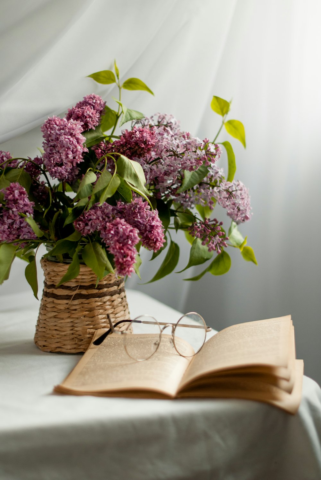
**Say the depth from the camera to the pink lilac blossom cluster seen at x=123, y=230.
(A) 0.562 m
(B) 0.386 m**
A

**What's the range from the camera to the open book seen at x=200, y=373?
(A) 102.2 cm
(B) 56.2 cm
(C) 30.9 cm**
B

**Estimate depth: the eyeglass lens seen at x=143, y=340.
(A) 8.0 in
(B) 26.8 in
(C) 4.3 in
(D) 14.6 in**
B

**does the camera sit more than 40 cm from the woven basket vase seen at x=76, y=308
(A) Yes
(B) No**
A

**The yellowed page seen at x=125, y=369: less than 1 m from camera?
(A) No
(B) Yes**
B

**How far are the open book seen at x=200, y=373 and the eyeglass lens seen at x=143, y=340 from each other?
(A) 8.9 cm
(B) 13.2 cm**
B

